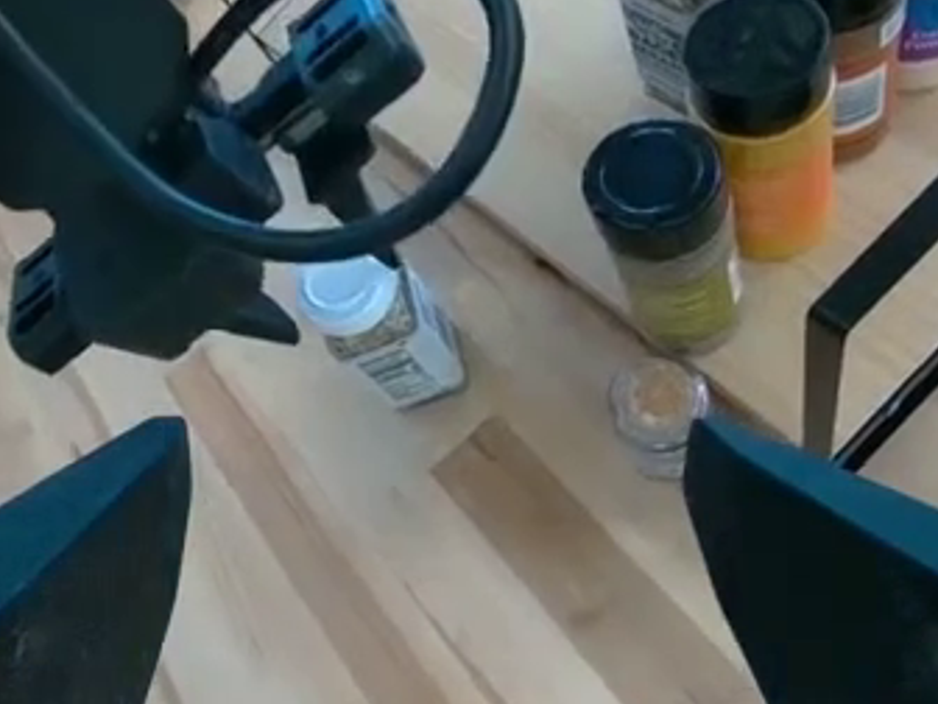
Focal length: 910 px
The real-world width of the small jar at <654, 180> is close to 0.037 meters.
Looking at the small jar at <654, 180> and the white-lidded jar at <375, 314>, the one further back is the white-lidded jar.
